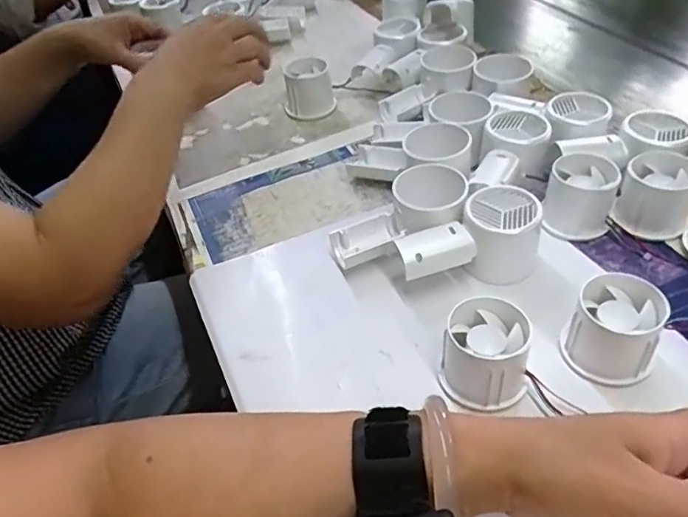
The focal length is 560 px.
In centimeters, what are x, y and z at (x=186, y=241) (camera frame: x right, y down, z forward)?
(-14.3, -1.6, 50.4)

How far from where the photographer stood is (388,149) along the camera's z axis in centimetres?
52.7

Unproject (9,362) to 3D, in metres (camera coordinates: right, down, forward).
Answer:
(-0.304, 0.094, 0.506)

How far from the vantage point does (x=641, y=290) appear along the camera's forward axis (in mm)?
359

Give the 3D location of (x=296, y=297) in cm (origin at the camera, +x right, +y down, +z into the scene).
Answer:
(-3.8, 3.1, 44.3)

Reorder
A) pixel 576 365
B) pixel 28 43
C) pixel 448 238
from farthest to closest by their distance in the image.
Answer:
pixel 28 43 > pixel 448 238 > pixel 576 365

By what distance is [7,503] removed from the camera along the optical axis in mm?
249

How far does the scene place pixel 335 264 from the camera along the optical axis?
1.500 feet

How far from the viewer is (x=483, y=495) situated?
271 mm

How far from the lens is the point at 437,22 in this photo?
25.49 inches

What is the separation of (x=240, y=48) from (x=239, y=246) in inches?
7.40

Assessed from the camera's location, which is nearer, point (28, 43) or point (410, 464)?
point (410, 464)

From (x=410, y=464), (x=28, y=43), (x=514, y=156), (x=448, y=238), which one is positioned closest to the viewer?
(x=410, y=464)

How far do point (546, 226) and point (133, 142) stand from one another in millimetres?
341

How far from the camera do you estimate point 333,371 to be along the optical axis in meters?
0.39

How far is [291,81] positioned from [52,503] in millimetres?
480

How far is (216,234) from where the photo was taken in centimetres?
50.1

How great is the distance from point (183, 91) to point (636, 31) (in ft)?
4.67

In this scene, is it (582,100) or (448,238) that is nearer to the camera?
(448,238)

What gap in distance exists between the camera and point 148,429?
0.999 ft

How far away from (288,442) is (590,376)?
8.42 inches

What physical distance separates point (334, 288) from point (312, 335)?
1.82 inches
